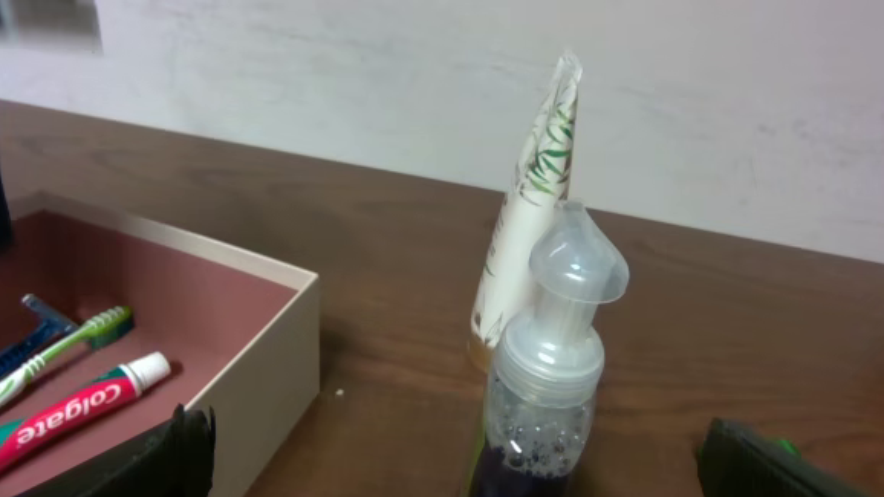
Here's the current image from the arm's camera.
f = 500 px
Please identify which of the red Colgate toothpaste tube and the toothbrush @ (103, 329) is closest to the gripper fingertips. red Colgate toothpaste tube
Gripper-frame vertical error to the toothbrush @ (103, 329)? down 8.6 cm
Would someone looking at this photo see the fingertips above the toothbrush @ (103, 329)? no
